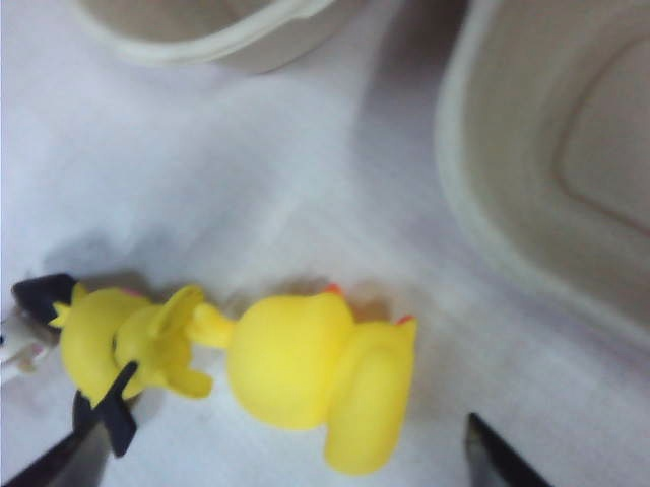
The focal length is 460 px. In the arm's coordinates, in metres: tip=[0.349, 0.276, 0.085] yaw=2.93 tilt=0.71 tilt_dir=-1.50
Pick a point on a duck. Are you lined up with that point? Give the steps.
Duck: at (315, 381)
Spot straight below the gripper: (314, 401)
Error right in the picture ≈ 0.001 m
Error up in the picture ≈ 0.005 m
Picture right, in the arm's axes = (cos(yaw), sin(yaw)) = (cos(2.93), sin(2.93)) = (-0.978, 0.210)
Picture up, in the arm's axes = (-sin(yaw), cos(yaw)) = (-0.210, -0.978)
Move = error right × picture right + error up × picture up = 0.001 × (-0.978, 0.210) + 0.005 × (-0.210, -0.978) = (-0.002, -0.005) m
New position = tip + move = (0.349, 0.276) + (-0.002, -0.005) = (0.347, 0.271) m
Length of the move = √((-0.002)² + (-0.005)²) = 0.005 m
Lined up (within 0.02 m)? 0.005 < 0.02, so yes
